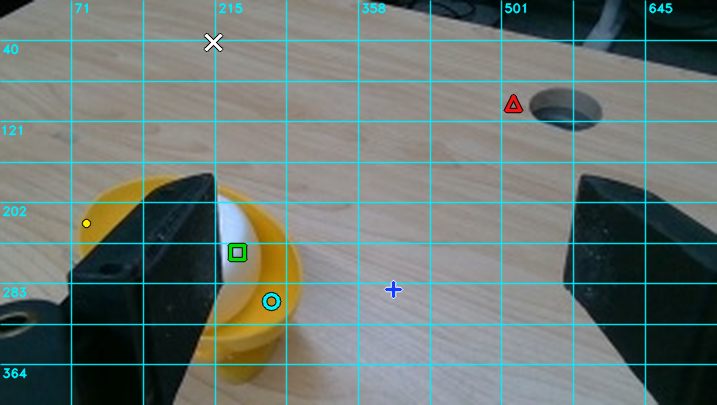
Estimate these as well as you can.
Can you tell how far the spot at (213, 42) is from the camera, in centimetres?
47cm.
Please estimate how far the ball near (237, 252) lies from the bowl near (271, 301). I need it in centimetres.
3cm.
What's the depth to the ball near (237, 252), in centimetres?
23cm.
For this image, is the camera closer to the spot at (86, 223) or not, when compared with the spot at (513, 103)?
Yes.
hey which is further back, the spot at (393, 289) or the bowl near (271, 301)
The spot at (393, 289).
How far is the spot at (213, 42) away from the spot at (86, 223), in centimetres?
26cm.
